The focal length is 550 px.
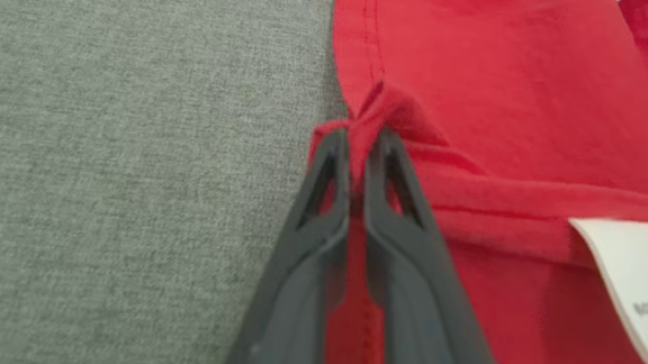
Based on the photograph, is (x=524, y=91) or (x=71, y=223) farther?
(x=524, y=91)

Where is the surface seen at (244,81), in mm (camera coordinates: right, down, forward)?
(-26, -33, 178)

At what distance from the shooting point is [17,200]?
0.455 ft

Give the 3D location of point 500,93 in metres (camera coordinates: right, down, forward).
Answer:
(0.063, -0.032, 0.195)

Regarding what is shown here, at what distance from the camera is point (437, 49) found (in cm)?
20.5

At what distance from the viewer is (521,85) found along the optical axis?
0.20 meters

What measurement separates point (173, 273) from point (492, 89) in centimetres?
12.6

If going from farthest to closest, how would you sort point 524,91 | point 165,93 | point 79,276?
1. point 524,91
2. point 165,93
3. point 79,276

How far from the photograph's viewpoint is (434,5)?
0.746ft

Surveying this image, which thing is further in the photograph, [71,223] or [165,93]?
[165,93]

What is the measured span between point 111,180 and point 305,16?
0.10m

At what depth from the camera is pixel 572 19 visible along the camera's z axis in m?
0.22

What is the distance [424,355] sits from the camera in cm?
6.6

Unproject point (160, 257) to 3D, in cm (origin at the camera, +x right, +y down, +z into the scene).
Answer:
(-3.9, 1.8, 13.8)

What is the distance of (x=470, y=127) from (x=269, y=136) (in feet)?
0.21

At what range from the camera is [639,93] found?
0.19 m

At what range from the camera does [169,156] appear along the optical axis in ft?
0.51

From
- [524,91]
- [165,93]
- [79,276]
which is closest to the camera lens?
[79,276]

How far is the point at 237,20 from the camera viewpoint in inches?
7.79

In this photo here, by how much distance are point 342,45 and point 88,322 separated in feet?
0.38

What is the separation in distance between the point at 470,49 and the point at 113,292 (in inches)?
6.01
